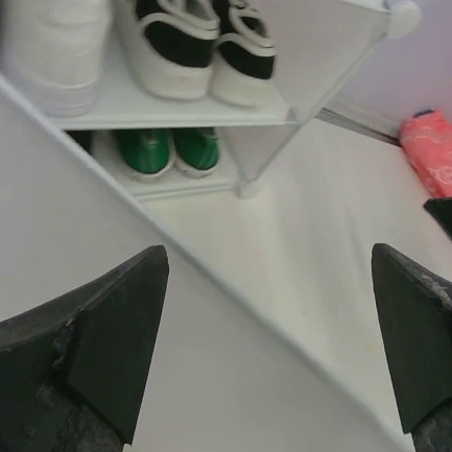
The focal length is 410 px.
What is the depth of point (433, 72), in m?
0.80
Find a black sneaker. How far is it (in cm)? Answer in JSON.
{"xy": [166, 18], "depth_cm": 37.1}
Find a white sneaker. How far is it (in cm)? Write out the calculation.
Location: (56, 18)
Edges: (2, 34), (107, 32)
Size in the image = sqrt((107 - 2)^2 + (34 - 32)^2) = 105 px
Physical size ≈ 7.2 cm
Depth = focal length * physical size / size in the image = 410 * 7.2 / 105 = 28.1 cm
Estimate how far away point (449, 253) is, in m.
0.79
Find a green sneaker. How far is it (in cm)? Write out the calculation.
Location: (145, 149)
Edges: (120, 154), (172, 153)
Size in the image = sqrt((172 - 120)^2 + (154 - 153)^2) = 52 px
Physical size ≈ 6.1 cm
Depth = focal length * physical size / size in the image = 410 * 6.1 / 52 = 48.1 cm
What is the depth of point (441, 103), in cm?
87.8
